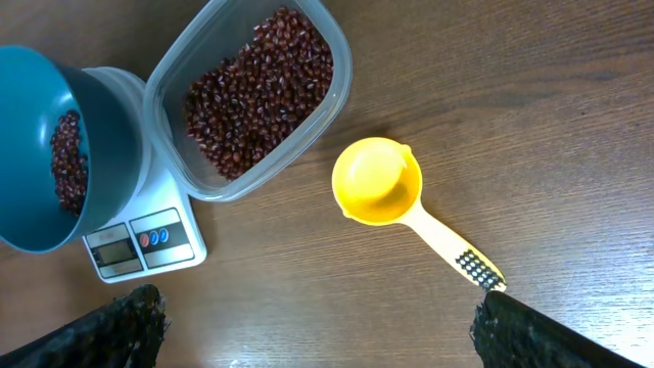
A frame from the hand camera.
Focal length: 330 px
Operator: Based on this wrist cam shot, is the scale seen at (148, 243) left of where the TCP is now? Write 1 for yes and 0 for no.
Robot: 1
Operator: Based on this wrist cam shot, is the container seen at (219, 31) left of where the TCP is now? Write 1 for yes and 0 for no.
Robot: 1
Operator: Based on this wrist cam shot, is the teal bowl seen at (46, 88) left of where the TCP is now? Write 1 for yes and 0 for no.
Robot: 1
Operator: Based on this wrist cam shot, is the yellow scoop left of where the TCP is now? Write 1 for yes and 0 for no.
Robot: 0
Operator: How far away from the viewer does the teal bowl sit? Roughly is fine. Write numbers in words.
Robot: thirty-one centimetres
